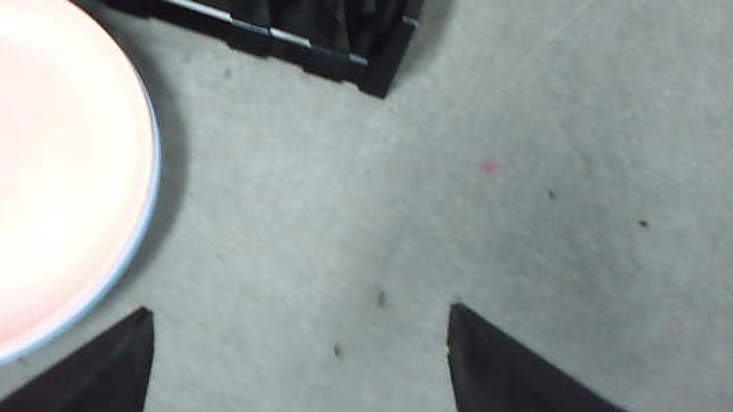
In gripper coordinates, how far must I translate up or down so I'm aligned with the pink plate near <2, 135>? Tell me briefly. The gripper should go 30 millimeters down.
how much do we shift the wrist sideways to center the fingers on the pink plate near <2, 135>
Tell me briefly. Roughly 160 millimeters left for the pink plate near <2, 135>.
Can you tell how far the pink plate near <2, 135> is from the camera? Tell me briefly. That's 338 millimeters.
